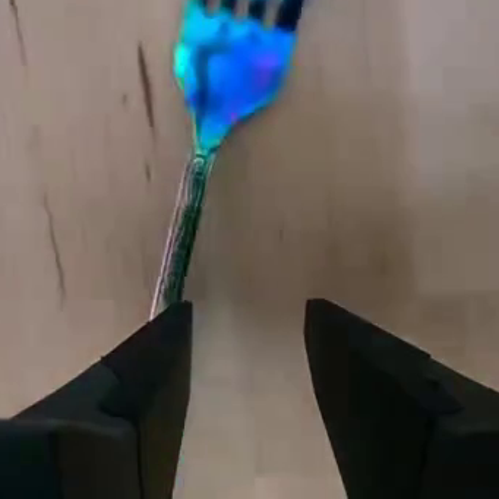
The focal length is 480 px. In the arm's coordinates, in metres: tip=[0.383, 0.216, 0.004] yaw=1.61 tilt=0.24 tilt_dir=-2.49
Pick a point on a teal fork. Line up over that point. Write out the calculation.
Teal fork: at (230, 60)
Spot straight below the gripper: (256, 319)
Offset right in the picture ≈ -0.006 m
Offset up in the picture ≈ 0.057 m
Picture right, in the arm's axes = (cos(yaw), sin(yaw)) = (cos(1.61), sin(1.61)) = (-0.039, 0.999)
Picture up, in the arm's axes = (-sin(yaw), cos(yaw)) = (-0.999, -0.039)
Move = offset right · picture right + offset up · picture up = -0.006 · (-0.039, 0.999) + 0.057 · (-0.999, -0.039) = (-0.057, -0.008) m
Target = tip + move = (0.383, 0.216) + (-0.057, -0.008) = (0.326, 0.208) m
Distance to move = √((-0.057)² + (-0.008)²) = 0.058 m
Lined up before moving (within 0.02 m)? 0.058 ≥ 0.02, so no
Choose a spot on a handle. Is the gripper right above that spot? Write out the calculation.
Handle: at (180, 250)
Spot straight below the gripper: (256, 319)
Offset right in the picture ≈ -0.017 m
Offset up in the picture ≈ 0.016 m
Picture right, in the arm's axes = (cos(yaw), sin(yaw)) = (cos(1.61), sin(1.61)) = (-0.039, 0.999)
Picture up, in the arm's axes = (-sin(yaw), cos(yaw)) = (-0.999, -0.039)
Move = offset right · picture right + offset up · picture up = -0.017 · (-0.039, 0.999) + 0.016 · (-0.999, -0.039) = (-0.015, -0.018) m
Target = tip + move = (0.383, 0.216) + (-0.015, -0.018) = (0.368, 0.198) m
Distance to move = √((-0.015)² + (-0.018)²) = 0.023 m
Lined up (within 0.02 m)? 0.023 ≥ 0.02, so no
